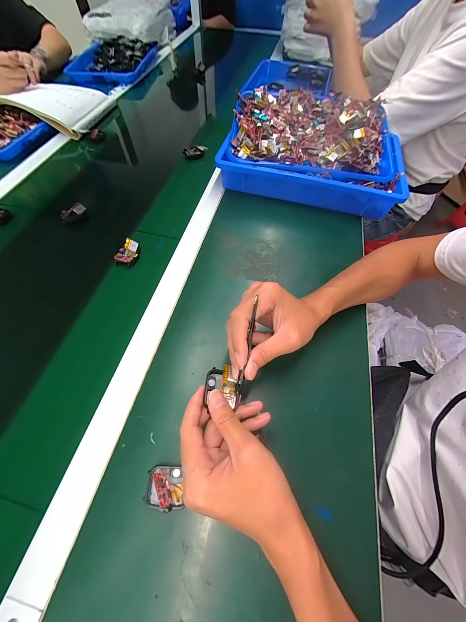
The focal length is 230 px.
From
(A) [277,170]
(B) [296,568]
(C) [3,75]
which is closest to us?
(B) [296,568]

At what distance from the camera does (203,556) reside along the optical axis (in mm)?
223

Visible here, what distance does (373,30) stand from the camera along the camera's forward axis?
79.6cm

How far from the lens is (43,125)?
1.882 feet

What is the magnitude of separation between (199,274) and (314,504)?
33.6cm

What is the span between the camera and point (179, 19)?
3.473 feet

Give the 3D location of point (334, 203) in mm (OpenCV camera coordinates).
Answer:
(206, -218, 458)

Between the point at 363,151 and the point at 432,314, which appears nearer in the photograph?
the point at 363,151

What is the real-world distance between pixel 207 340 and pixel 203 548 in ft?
0.720

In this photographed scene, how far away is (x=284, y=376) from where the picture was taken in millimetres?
305

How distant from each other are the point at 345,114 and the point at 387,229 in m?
0.478

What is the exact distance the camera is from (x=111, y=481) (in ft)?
0.817

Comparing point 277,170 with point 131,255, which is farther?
point 277,170

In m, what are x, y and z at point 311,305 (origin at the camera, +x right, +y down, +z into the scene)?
(0.096, -0.007, 0.275)

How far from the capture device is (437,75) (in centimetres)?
47.6

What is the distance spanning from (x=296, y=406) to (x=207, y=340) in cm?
14.8

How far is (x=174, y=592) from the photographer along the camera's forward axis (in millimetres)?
211

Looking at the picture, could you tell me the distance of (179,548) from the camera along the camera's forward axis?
22.5cm

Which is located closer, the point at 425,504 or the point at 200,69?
the point at 425,504

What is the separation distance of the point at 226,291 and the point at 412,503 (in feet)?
1.356

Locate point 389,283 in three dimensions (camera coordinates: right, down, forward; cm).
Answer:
(23.4, -4.2, 33.8)

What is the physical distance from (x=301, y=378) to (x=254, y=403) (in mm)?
91

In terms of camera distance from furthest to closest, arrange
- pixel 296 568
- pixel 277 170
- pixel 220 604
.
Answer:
1. pixel 277 170
2. pixel 220 604
3. pixel 296 568
